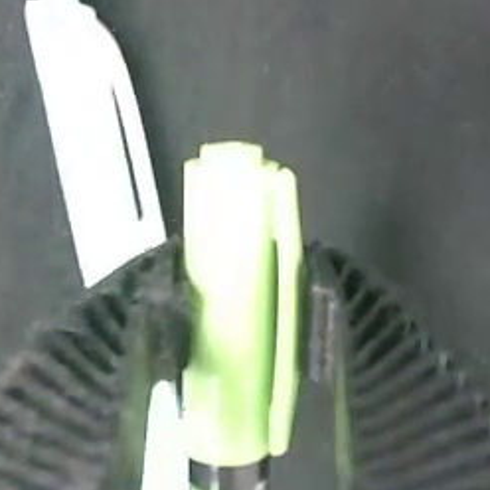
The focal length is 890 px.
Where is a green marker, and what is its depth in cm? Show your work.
Position in the image: (244, 232)
Opposite edges: (182, 386), (297, 388)
Size in pixels = sqrt((297 - 182)^2 + (388 - 386)^2) = 115 px
Real size: about 1.6 cm
Depth = focal length * real size / size in pixels = 890 * 1.6 / 115 = 12.4 cm
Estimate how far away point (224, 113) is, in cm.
15.5
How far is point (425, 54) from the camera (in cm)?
15.3
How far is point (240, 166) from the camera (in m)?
0.120
